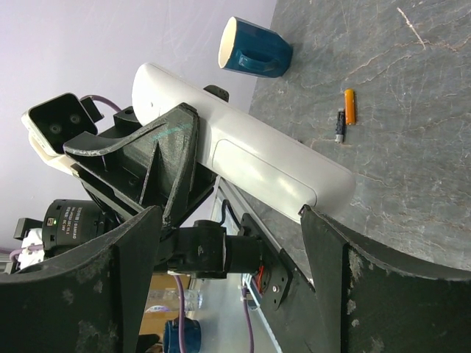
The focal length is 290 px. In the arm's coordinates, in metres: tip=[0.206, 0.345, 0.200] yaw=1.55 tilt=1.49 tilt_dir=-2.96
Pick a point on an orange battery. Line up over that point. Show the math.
Orange battery: pixel (350, 119)
Spot straight below the gripper: (463, 241)
Offset right in the picture ~ -0.064 m
Offset up in the picture ~ 0.158 m
Picture right, in the arm's axes = (cos(yaw), sin(yaw)) = (cos(1.55), sin(1.55)) = (0.021, 1.000)
Picture up, in the arm's axes = (-sin(yaw), cos(yaw)) = (-1.000, 0.021)
Move = offset right * picture right + offset up * picture up = -0.064 * (0.021, 1.000) + 0.158 * (-1.000, 0.021) = (-0.159, -0.061) m
New position = tip + move = (0.206, 0.345) + (-0.159, -0.061) = (0.047, 0.284) m
Distance to move = sqrt((-0.159)**2 + (-0.061)**2) = 0.170 m
Already lined up (within 0.02 m)? 0.170 >= 0.02, so no
